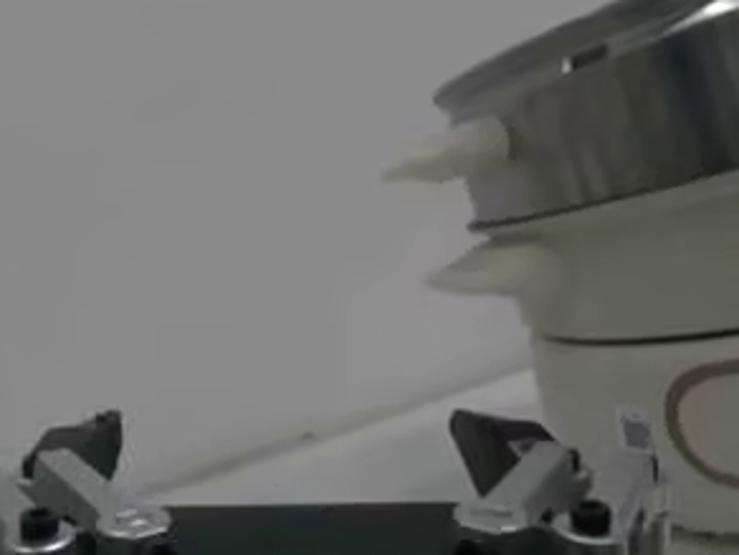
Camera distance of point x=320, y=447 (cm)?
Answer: The camera is 69.3cm from point x=320, y=447.
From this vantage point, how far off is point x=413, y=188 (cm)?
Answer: It's roughly 73.2cm from the lens.
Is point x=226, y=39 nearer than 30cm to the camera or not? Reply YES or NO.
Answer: NO
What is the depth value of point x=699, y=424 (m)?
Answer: Depth: 0.337m.
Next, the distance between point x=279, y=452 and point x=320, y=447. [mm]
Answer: Just about 45mm.
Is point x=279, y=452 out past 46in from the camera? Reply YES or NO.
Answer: NO
